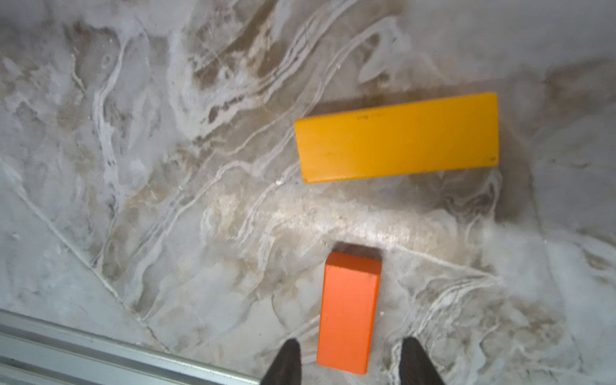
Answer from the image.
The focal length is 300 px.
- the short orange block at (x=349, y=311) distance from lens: 16 centimeters
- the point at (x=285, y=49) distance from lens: 15 centimeters
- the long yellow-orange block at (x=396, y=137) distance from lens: 13 centimeters
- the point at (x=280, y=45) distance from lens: 15 centimeters
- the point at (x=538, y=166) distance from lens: 13 centimeters
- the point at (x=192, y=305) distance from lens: 21 centimeters
